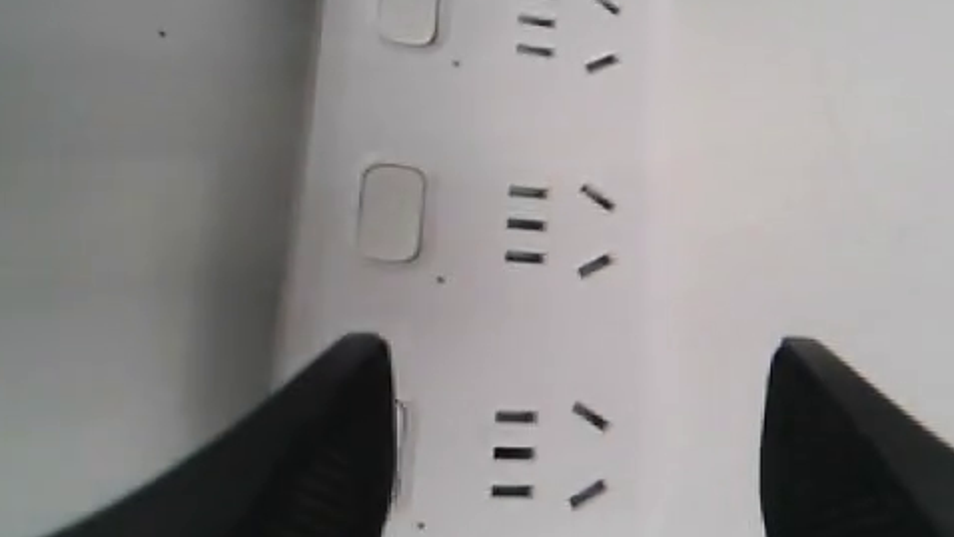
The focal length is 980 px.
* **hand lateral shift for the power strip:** Left by 1.9 centimetres
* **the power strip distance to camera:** 18.3 centimetres
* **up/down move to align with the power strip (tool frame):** Up by 0.4 centimetres
